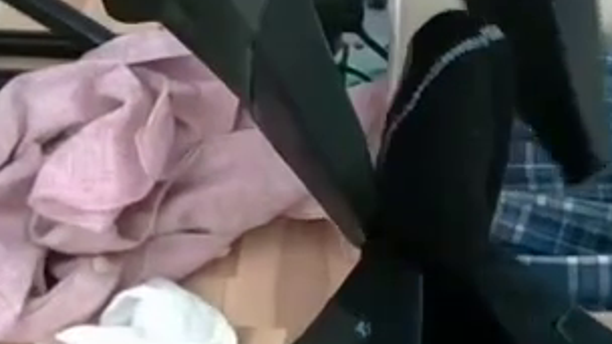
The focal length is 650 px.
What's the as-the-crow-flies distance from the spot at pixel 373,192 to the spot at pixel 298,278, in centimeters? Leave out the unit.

44.0

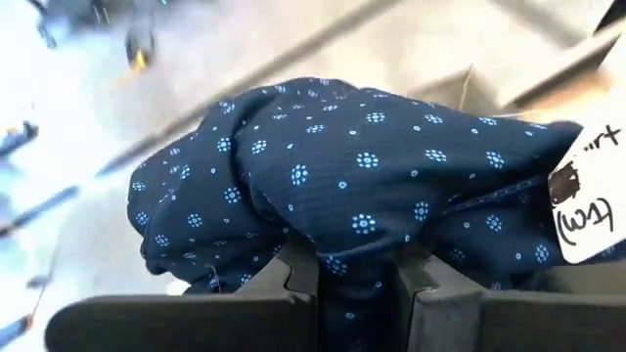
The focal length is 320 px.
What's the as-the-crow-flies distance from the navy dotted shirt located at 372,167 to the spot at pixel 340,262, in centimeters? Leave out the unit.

2.4

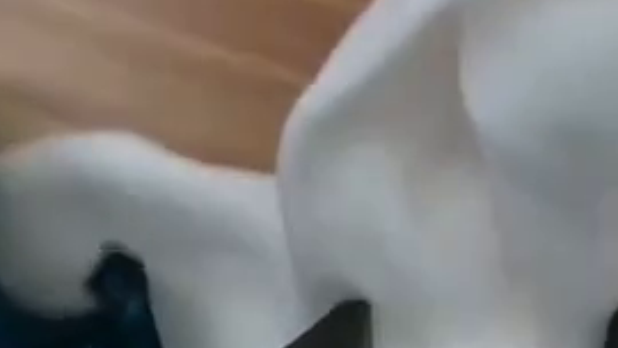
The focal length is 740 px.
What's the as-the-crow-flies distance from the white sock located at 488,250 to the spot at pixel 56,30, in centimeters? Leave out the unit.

7.2

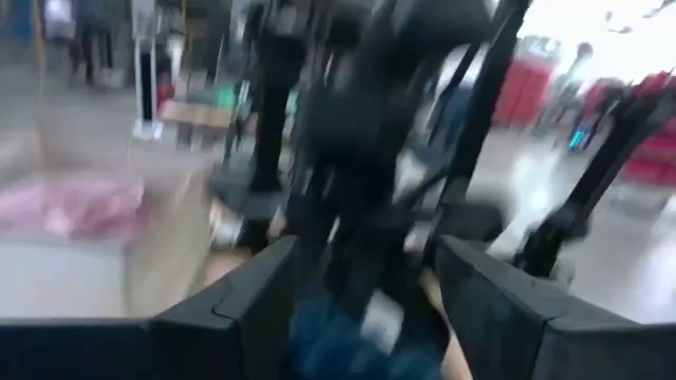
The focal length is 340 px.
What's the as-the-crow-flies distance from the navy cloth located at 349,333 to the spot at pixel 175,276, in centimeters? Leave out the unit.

32.7

